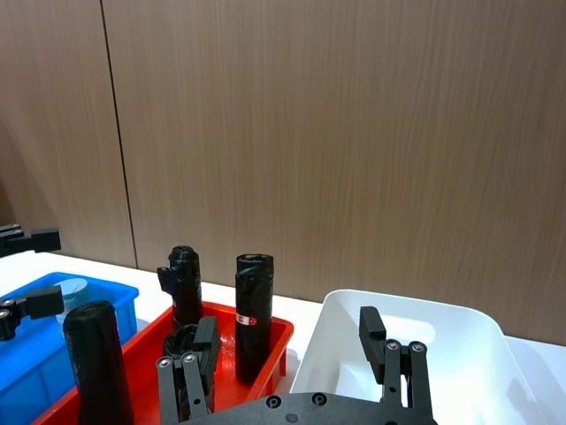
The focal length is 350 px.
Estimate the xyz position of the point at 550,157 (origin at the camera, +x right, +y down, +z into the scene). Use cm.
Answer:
(35.5, -7.4, 45.5)

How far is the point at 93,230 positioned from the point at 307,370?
23.87 inches

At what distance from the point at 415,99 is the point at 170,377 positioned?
1.578ft

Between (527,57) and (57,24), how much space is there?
2.484 feet

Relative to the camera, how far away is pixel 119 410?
0.333 meters

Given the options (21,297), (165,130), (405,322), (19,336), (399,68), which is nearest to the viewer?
(21,297)

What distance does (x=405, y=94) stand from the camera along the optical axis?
48.9cm

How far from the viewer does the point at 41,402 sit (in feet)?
1.288

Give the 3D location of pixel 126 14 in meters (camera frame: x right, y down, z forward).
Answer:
(-0.263, -0.337, 0.585)

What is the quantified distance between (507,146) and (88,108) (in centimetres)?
71.1

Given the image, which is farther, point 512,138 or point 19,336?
point 19,336

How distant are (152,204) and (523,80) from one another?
63.1 cm

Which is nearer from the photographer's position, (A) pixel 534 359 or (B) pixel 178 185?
(A) pixel 534 359

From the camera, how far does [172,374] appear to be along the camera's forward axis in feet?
0.417

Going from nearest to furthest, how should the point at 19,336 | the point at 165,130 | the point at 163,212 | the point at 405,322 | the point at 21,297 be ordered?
the point at 21,297, the point at 405,322, the point at 19,336, the point at 165,130, the point at 163,212

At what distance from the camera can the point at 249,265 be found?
16.22 inches

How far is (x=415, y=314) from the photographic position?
1.409 feet

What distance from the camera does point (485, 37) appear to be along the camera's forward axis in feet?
1.445

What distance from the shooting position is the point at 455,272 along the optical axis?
54.1 cm

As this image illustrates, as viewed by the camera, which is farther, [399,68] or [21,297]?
[399,68]

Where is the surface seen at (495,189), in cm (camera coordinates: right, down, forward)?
(30.3, -3.4, 48.8)

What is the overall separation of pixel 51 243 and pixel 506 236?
1.832 feet

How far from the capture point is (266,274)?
1.363 feet
